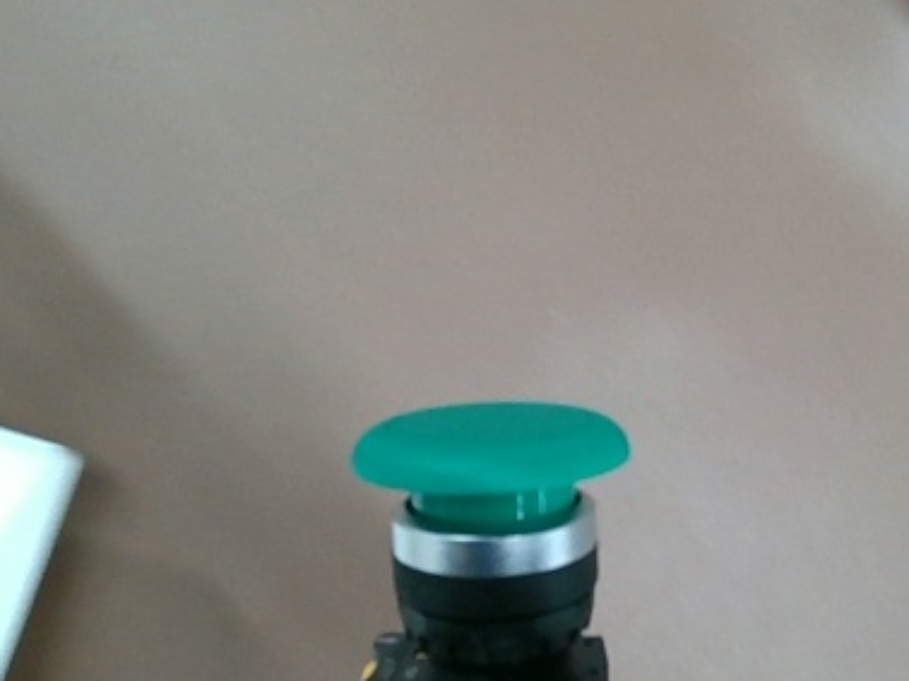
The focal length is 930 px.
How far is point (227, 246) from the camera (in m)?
0.416
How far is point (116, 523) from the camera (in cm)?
40.1
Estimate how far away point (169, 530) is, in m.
0.402
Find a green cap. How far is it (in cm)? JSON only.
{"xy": [484, 468], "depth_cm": 12.4}
